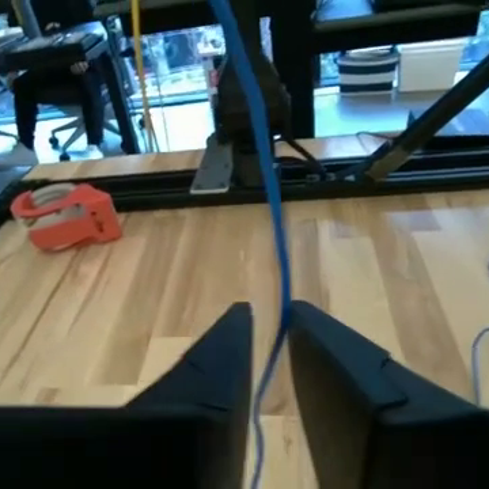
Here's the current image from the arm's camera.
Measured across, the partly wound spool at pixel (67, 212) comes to 111 millimeters.
